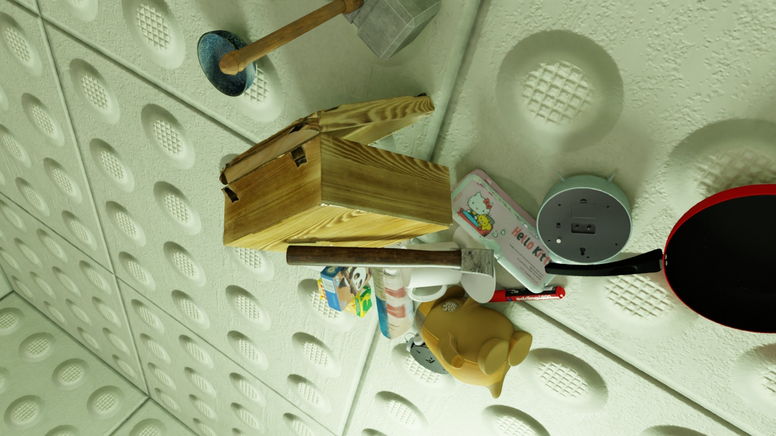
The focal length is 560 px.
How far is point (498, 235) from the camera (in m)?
0.804
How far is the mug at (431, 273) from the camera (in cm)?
96.8
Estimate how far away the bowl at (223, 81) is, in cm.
97.1
